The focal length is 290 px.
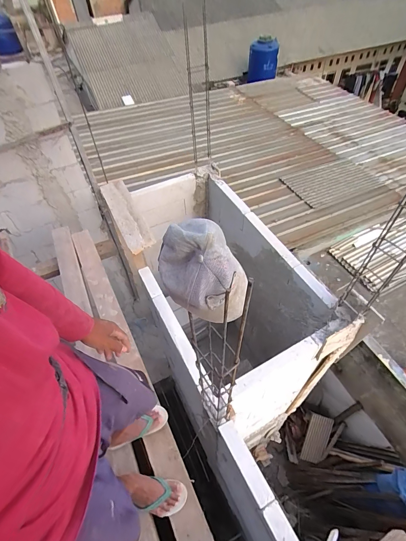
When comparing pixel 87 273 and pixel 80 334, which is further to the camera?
pixel 87 273

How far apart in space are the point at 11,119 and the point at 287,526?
239.6 centimetres

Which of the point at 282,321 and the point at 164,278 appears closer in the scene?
the point at 164,278

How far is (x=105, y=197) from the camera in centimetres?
210.9

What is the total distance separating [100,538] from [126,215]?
174.5cm

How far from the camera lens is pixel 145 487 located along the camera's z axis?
3.490 feet

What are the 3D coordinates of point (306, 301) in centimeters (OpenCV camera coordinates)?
(69.4, 20.6, 197.6)

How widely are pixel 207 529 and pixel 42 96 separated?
223.7cm

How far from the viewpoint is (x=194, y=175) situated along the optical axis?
2579 millimetres

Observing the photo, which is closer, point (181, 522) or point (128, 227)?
point (181, 522)

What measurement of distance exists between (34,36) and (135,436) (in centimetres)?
197.8

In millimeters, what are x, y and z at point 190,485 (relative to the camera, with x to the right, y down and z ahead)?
(-47, 839, 1148)

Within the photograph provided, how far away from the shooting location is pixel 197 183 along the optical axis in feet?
8.564

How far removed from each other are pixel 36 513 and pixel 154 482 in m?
0.857

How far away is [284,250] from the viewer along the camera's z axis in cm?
209.6

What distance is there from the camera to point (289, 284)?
6.824 feet

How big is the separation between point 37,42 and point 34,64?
100mm

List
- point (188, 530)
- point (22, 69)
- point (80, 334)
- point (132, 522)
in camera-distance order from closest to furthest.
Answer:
point (80, 334)
point (132, 522)
point (188, 530)
point (22, 69)

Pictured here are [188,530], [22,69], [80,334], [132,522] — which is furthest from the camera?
[22,69]

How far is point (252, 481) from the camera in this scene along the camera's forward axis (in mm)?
1243

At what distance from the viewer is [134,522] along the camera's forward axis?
28.30 inches

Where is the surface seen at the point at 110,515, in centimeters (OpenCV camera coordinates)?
(-18.6, 49.7, 59.5)

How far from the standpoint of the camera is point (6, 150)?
1.812m
